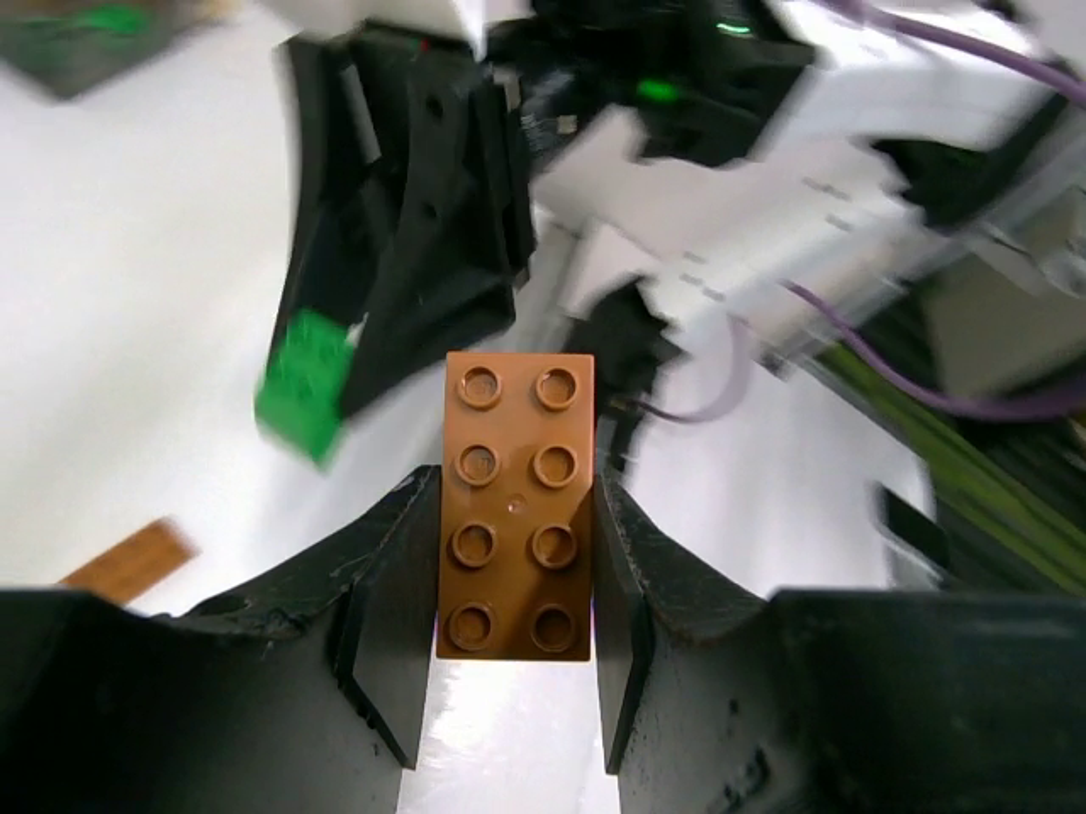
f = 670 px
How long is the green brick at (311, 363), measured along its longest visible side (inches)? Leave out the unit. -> 1.9
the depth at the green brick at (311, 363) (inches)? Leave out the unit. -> 9.4
